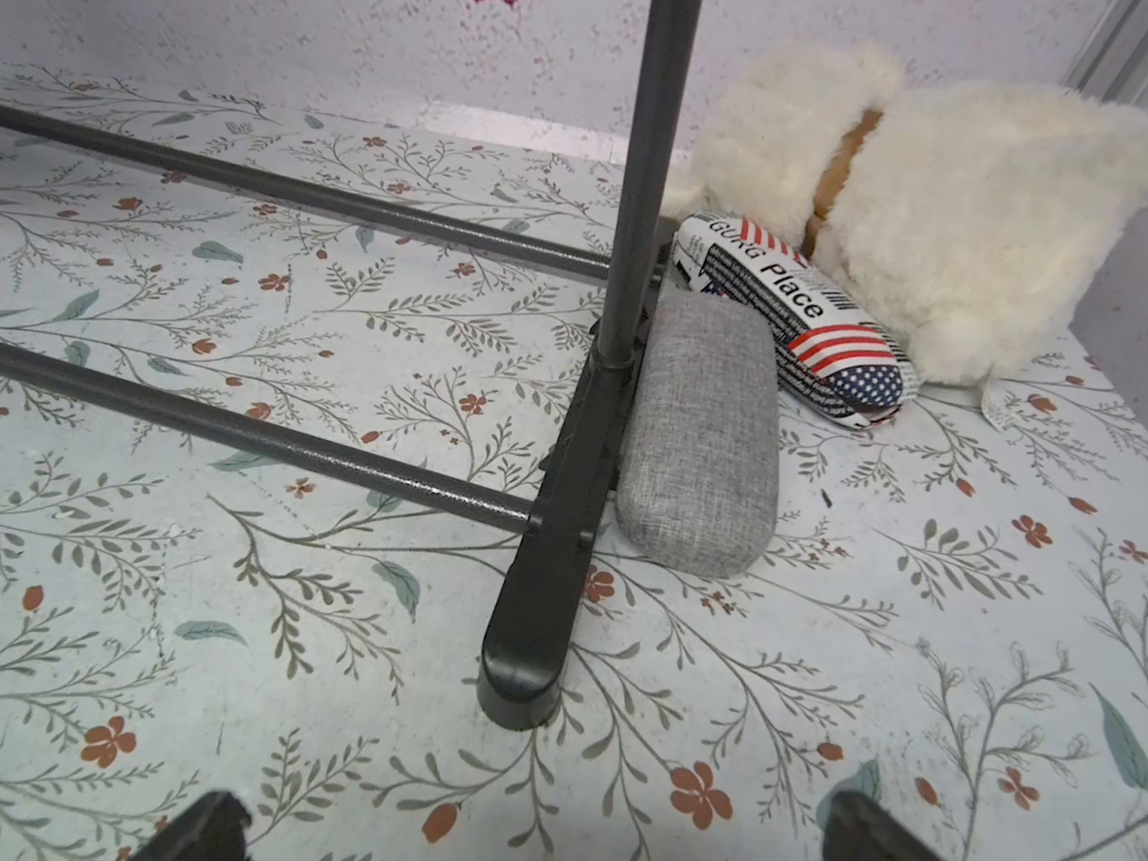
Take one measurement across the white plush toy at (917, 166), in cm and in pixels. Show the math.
Real size ~ 21.5 cm
Edge pixels: (754, 63), (1092, 278)
Apparent size = sqrt((1092 - 754)**2 + (278 - 63)**2) = 401 px
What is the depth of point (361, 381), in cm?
29.3
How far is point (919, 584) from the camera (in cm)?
24.8
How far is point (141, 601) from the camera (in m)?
0.21
